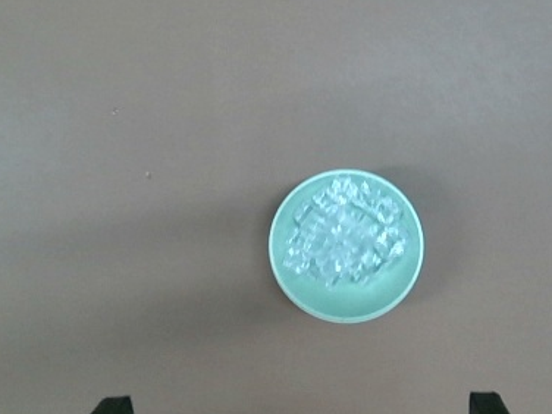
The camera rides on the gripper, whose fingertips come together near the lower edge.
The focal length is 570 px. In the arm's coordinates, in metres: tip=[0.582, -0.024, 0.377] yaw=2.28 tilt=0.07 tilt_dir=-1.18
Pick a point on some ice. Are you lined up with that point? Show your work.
Ice: at (345, 238)
Spot straight below the gripper: (349, 226)
Offset right in the image ≈ -0.003 m
Offset up in the image ≈ -0.012 m
Image right, in the arm's axes = (cos(yaw), sin(yaw)) = (cos(2.28), sin(2.28)) = (-0.651, 0.759)
Image up, in the arm's axes = (-sin(yaw), cos(yaw)) = (-0.759, -0.651)
Move = offset right · image right + offset up · image up = -0.003 · (-0.651, 0.759) + (-0.012) · (-0.759, -0.651) = (0.011, 0.006) m
New position = tip + move = (0.582, -0.024) + (0.011, 0.006) = (0.593, -0.018) m
Distance to move = √(0.011² + 0.006²) = 0.013 m
Lined up (within 0.02 m)? 0.013 < 0.02, so yes
